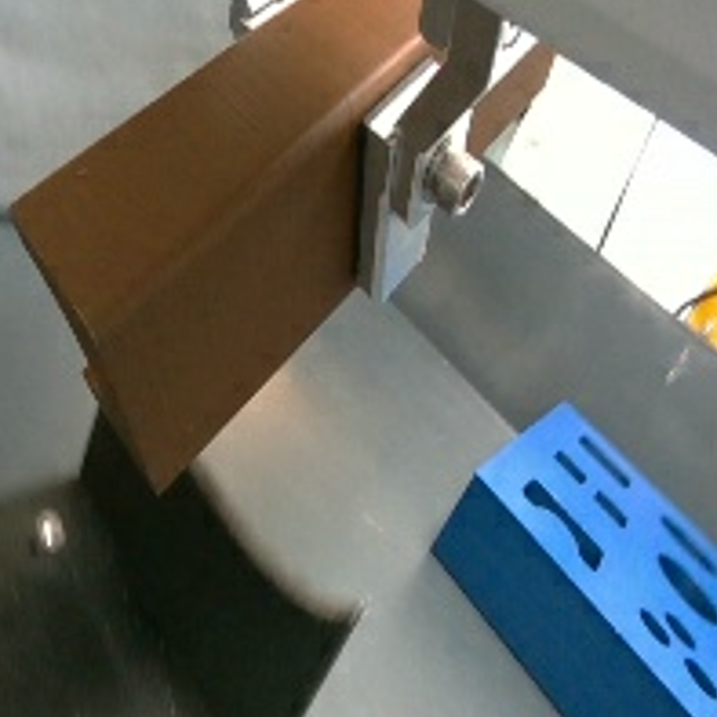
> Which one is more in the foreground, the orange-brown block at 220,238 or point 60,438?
The orange-brown block at 220,238
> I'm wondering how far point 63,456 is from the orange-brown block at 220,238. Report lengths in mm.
188 mm
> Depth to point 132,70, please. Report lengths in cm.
41.5 cm
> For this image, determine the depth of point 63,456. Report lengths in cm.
24.2 cm
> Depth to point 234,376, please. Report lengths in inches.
4.7 in
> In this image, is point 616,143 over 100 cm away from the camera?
No
